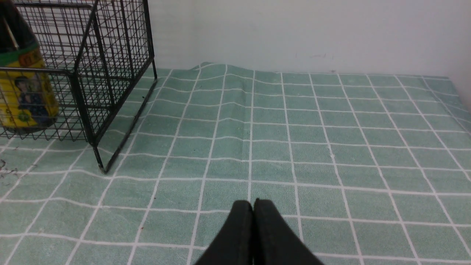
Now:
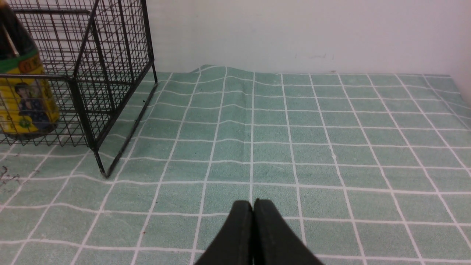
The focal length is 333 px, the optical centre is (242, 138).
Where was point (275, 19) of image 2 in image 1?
[276, 18]
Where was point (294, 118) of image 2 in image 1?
[293, 117]
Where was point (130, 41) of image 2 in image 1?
[131, 37]
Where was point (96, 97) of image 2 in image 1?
[96, 92]
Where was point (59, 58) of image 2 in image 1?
[59, 52]
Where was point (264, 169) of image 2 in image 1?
[262, 167]
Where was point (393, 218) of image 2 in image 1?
[390, 217]
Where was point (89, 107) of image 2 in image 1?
[88, 102]
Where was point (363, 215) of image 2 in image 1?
[361, 215]
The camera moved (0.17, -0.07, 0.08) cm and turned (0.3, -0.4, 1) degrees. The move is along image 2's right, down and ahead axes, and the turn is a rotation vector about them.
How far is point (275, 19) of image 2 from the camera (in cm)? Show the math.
Same point in image 1: (276, 18)
Lens distortion: small
Corrected for the turn = (276, 18) rotated by (-0.3, 0.4, -1) degrees = (276, 19)
Parallax in x = 276 - 275 = 1 px, too small to triangulate
Estimated depth ≈ 51.6 cm
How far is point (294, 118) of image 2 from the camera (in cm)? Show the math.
Same point in image 1: (293, 117)
Lens distortion: small
Corrected for the turn = (293, 117) rotated by (-0.3, 0.4, -1) degrees = (295, 118)
Parallax in x = 295 - 294 = 1 px, too small to triangulate
Estimated depth ≈ 44.8 cm
